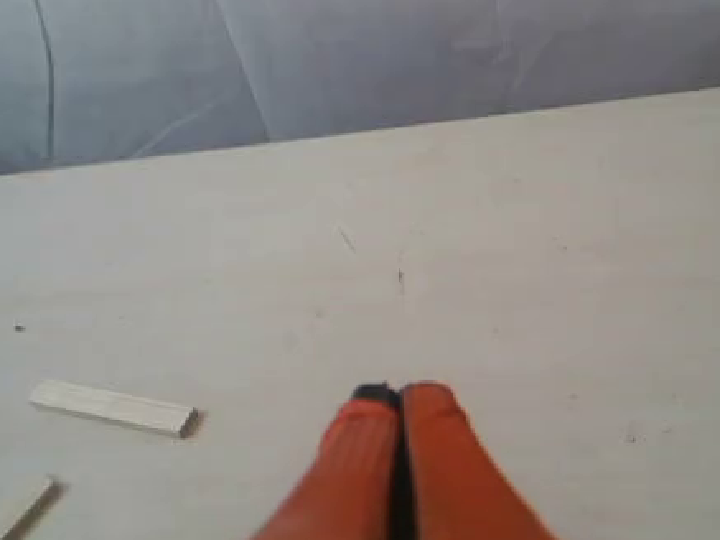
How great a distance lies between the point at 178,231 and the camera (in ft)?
2.033

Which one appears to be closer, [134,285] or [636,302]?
[636,302]

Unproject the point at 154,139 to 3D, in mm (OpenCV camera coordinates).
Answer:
(-211, -135, 845)

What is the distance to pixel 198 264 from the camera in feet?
1.919

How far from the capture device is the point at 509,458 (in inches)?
16.40

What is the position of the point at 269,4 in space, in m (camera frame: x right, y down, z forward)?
(-0.081, -0.237, 0.720)

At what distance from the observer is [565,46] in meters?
0.710

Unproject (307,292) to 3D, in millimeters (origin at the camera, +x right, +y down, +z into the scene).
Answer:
(-35, 15, 540)

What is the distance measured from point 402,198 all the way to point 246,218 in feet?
0.391

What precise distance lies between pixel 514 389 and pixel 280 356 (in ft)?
0.476

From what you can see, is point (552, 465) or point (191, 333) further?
point (191, 333)

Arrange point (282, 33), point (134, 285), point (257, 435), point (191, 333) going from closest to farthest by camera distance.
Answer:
1. point (257, 435)
2. point (191, 333)
3. point (134, 285)
4. point (282, 33)

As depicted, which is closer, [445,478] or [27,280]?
[445,478]

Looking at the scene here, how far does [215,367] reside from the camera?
0.507m

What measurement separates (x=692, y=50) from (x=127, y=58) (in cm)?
51.9

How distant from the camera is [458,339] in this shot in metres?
0.482

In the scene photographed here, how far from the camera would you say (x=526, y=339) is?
0.471 meters

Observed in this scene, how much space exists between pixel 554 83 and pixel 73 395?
1.598 feet

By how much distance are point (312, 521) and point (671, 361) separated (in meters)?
0.398

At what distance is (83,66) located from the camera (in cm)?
79.3

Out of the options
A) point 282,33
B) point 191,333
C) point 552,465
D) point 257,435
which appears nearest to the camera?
point 552,465

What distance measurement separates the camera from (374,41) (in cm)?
73.2

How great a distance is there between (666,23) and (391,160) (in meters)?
0.274
